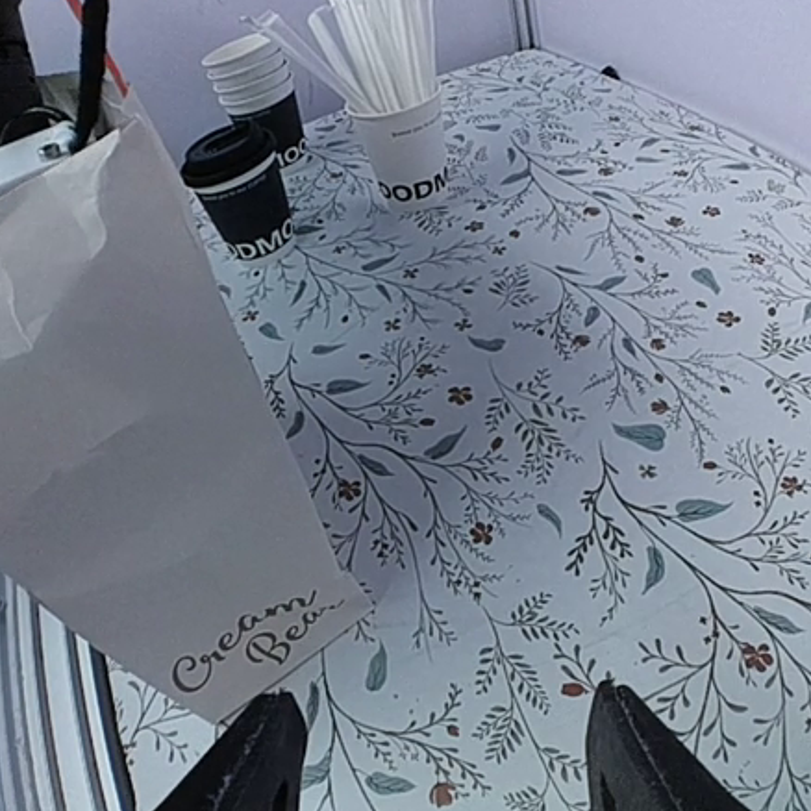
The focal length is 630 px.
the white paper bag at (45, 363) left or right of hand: Left.
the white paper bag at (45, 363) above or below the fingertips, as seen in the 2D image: Above.
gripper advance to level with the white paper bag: 80mm.
